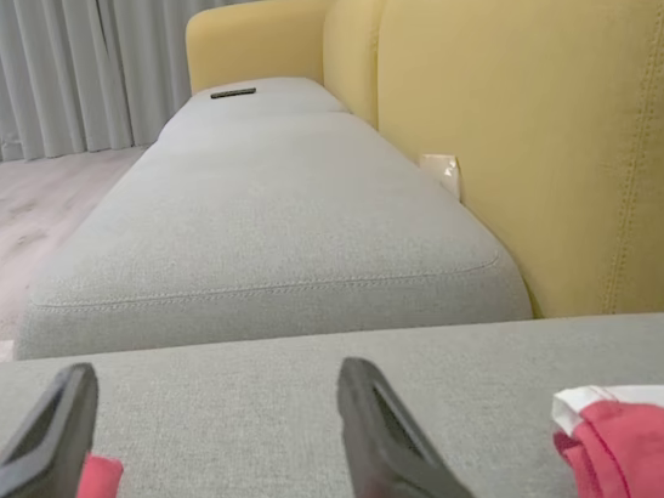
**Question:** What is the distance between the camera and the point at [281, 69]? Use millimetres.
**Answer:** approximately 2847 millimetres

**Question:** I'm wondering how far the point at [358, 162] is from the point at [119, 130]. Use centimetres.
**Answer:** approximately 312 centimetres

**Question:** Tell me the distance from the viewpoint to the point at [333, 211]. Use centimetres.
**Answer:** approximately 74 centimetres

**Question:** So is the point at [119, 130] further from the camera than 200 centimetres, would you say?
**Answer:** yes

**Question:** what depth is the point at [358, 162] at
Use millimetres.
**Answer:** approximately 990 millimetres

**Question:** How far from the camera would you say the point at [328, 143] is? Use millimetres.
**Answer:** approximately 1138 millimetres

